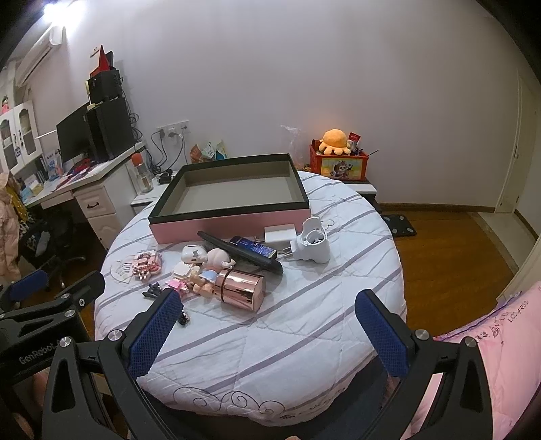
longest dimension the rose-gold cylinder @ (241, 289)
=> Approximately 2.4 inches.
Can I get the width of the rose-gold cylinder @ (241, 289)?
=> Approximately 1.7 inches.
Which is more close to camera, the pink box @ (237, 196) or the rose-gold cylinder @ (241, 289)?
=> The rose-gold cylinder.
